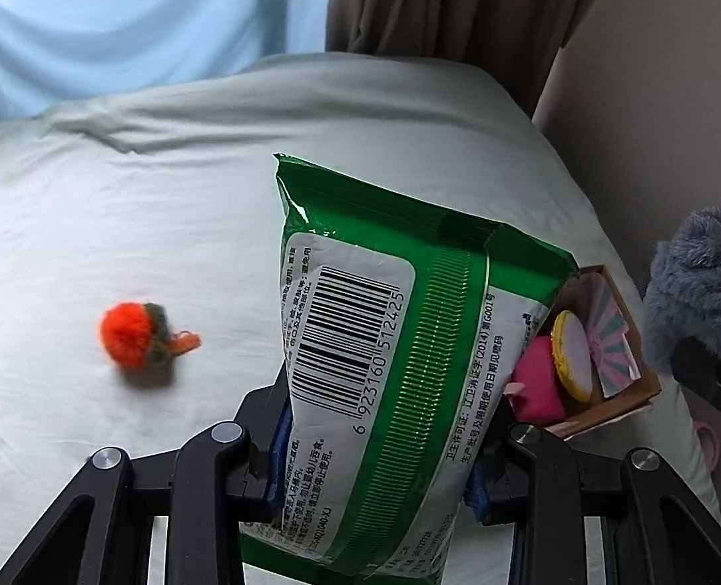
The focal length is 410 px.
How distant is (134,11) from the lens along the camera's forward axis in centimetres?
67.2

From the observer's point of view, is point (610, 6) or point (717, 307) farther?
point (610, 6)

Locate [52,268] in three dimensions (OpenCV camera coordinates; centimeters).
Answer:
(-46.1, -2.7, 48.6)

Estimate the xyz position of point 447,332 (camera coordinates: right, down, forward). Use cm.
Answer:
(1.8, 0.8, 8.3)

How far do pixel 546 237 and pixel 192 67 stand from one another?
89.1 centimetres

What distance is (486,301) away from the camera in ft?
0.28

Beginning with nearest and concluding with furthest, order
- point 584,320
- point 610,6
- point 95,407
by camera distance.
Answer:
1. point 95,407
2. point 584,320
3. point 610,6

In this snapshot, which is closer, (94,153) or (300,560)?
(300,560)

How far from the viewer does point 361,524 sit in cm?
8.3

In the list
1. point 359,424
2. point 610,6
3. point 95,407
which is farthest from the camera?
point 610,6

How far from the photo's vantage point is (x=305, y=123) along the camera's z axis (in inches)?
26.42

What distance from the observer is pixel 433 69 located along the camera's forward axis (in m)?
0.75

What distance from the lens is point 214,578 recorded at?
4.7cm

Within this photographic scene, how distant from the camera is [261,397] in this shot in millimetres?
96

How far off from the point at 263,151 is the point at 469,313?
634 mm

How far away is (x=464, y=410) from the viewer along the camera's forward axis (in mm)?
82

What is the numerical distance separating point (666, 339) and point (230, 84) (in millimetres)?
750

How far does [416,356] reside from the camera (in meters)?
0.08

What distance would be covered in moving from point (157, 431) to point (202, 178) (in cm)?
39.5

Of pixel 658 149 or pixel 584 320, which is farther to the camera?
pixel 658 149

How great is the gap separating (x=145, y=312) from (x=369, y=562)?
0.41 m

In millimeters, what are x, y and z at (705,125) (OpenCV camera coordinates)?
(559, -261, 443)

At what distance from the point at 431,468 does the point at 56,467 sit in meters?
0.49
